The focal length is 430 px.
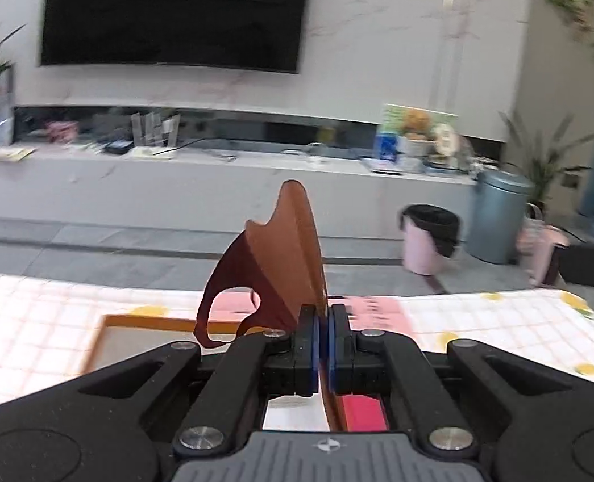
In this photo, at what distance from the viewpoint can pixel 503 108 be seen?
6.237 feet

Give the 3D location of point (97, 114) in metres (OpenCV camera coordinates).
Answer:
(-0.911, -0.556, 1.711)

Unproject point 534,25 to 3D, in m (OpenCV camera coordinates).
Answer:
(1.205, -1.096, 1.723)

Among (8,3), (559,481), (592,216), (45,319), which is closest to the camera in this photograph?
(559,481)

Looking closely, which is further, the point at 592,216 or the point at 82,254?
the point at 592,216

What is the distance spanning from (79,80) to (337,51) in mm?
1167

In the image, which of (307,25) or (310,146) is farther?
(310,146)

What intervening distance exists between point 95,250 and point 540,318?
147.0 cm

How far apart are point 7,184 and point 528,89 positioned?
2562 mm

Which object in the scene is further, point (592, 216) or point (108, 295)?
point (592, 216)

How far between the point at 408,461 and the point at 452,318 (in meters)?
0.60

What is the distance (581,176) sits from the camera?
2131 mm

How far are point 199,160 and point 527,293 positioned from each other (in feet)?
4.33

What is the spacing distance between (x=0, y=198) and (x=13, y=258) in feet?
1.31

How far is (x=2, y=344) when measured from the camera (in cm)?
42.6

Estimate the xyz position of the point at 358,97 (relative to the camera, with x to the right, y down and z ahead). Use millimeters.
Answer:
(271, -643, 1814)

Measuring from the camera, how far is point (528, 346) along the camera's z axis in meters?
0.55

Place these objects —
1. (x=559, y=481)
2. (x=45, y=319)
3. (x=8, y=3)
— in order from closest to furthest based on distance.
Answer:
(x=559, y=481)
(x=45, y=319)
(x=8, y=3)

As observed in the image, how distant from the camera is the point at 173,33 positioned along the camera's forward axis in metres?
1.52

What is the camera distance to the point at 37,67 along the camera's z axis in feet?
5.11

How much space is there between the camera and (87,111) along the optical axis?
1.70 m

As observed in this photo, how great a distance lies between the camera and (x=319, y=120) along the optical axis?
1.85 m

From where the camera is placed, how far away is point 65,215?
1626 millimetres
